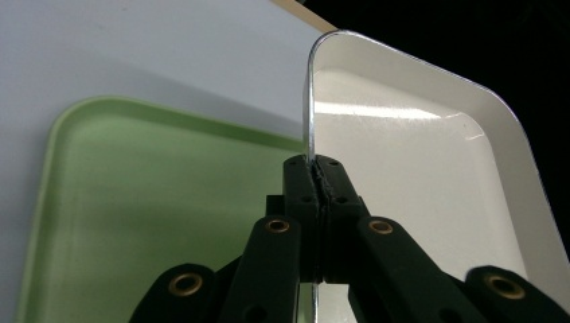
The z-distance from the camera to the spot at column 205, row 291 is 2 in.
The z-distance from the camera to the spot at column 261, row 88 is 12 in.
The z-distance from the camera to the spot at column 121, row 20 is 9 in.
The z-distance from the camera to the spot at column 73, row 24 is 8 in.
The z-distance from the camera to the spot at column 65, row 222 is 6 in.
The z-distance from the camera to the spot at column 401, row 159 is 6 in.
